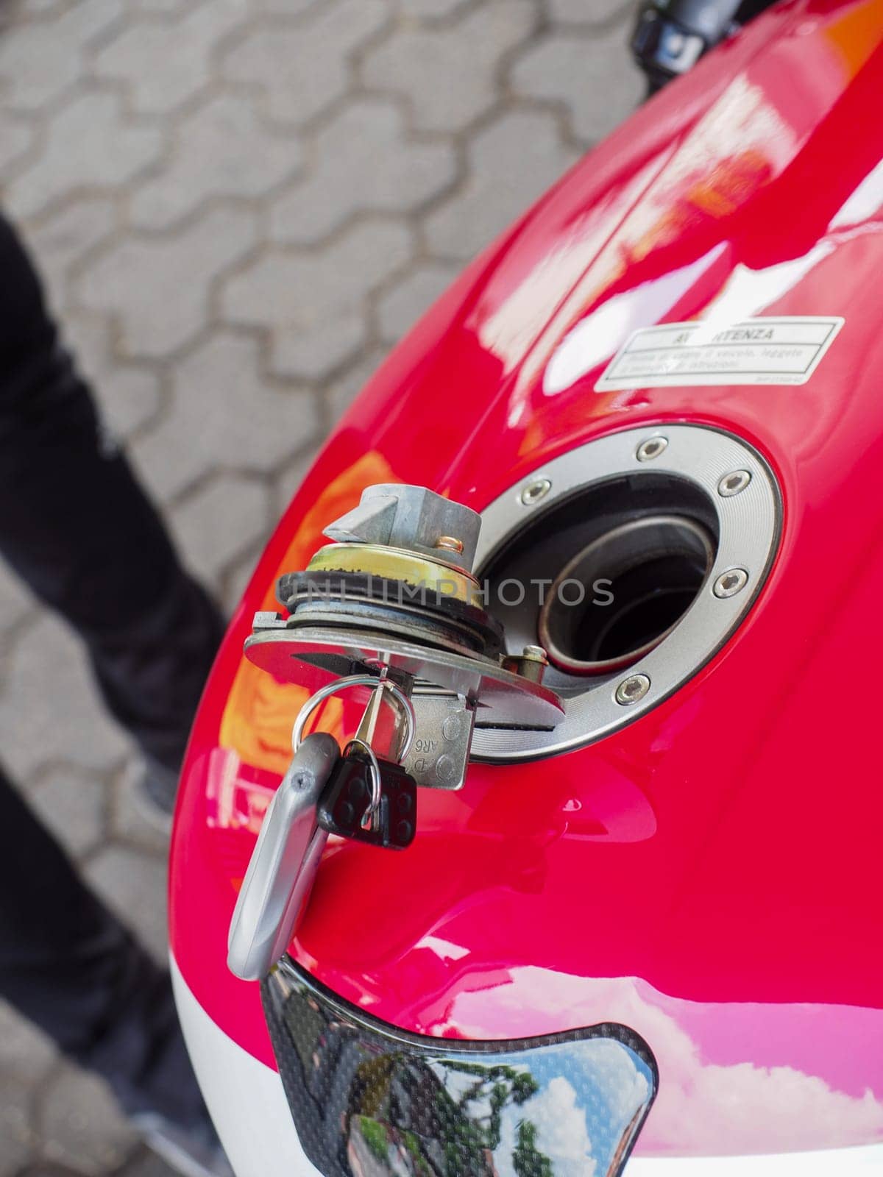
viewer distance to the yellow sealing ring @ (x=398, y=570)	48.8 centimeters
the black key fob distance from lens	49.5 centimeters
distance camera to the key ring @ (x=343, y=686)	51.3 centimeters
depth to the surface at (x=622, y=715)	51.8 centimeters
